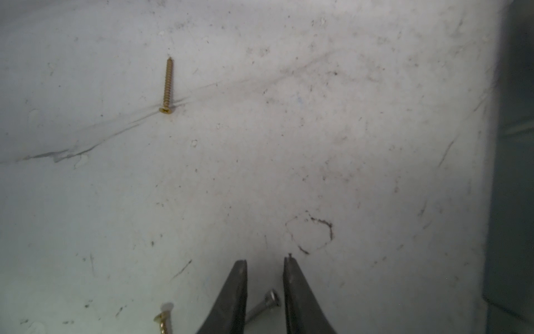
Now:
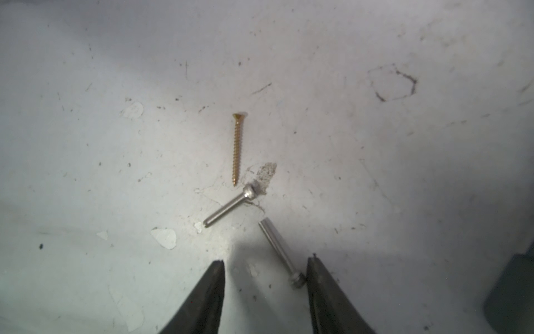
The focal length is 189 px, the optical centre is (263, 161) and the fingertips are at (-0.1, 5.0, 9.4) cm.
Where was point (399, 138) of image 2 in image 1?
[333, 292]
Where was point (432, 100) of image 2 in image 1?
[351, 241]
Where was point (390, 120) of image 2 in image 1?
[319, 274]
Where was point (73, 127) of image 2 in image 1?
out of view
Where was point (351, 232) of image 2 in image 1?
out of view
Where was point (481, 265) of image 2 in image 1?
out of view
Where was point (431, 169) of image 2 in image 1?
[371, 320]
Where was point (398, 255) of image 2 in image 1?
out of view
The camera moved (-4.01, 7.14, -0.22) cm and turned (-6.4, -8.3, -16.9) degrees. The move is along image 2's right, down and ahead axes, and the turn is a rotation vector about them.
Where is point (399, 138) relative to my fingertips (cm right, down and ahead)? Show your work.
Same point in image 1: (333, 292)
Lens distortion: small
Corrected for the turn = (333, 292) rotated by (6.4, 8.3, 16.9) degrees = (321, 286)
Shift in y = 286 − 138 = 148 px
Pixels from centre = 286 − 161 = 125 px
Depth = (focal length × move down − pixels from centre × move ahead) / shift = (189 × 7.14 − 125 × (-0.22)) / 148 = (1349.46 − (-27.5)) / 148 = 1376.96 / 148 = 9.3 cm
Right of the camera = (x − centre x) × depth / focal length = (399 − 263) × 9.3 / 189 = 6.7 cm
Down from the camera = (y − centre y) × depth / focal length = (138 − 161) × 9.3 / 189 = -1.1 cm
From the fingertips = (right, down, depth) − fingertips = (6.7, -1.1, 9.3) − (-0.1, 5.0, 9.4) = (6.8, -6.1, -0.1) cm
Between the fingers? no
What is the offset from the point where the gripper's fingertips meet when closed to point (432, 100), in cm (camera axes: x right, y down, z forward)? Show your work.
Same point in image 1: (351, 241)
Lens distortion: small
Corrected for the turn = (351, 241) rotated by (6.4, 8.3, 16.9) degrees = (356, 248)
Shift in y = 248 − 100 = 148 px
Pixels from centre = 248 − 161 = 87 px
Depth = (focal length × move down − pixels from centre × move ahead) / shift = (189 × 7.14 − 87 × (-0.22)) / 148 = (1349.46 − (-19.14)) / 148 = 1368.6 / 148 = 9.2 cm
Right of the camera ≈ 8.2 cm
Down from the camera ≈ -2.8 cm
From the fingertips = (right, down, depth) − fingertips = (8.2, -2.8, 9.2) − (-0.1, 5.0, 9.4) = (8.3, -7.8, -0.2) cm
Between the fingers? no
